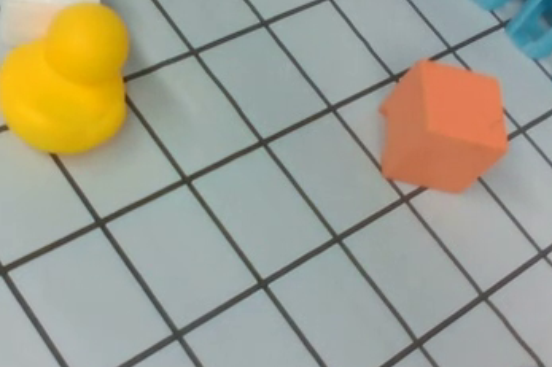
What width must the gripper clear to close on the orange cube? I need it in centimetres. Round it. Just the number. 5
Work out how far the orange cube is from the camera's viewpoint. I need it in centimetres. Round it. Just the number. 36
